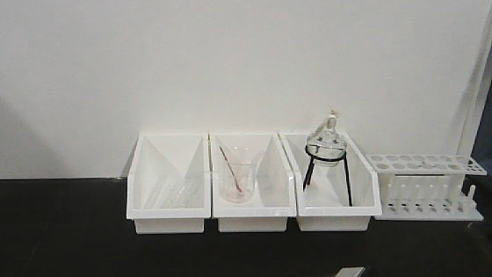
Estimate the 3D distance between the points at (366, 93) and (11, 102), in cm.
77.8
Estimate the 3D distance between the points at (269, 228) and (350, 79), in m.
0.373
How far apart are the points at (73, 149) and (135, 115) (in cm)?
16.8
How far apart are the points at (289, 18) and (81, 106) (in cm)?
47.9
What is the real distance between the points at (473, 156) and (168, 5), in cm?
76.5
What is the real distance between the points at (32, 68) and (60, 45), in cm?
8.1
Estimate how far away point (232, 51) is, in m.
0.903
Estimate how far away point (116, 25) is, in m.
0.874
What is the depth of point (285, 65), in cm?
91.4
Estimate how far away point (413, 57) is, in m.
0.923
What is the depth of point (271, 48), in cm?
90.1
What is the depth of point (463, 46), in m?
0.911
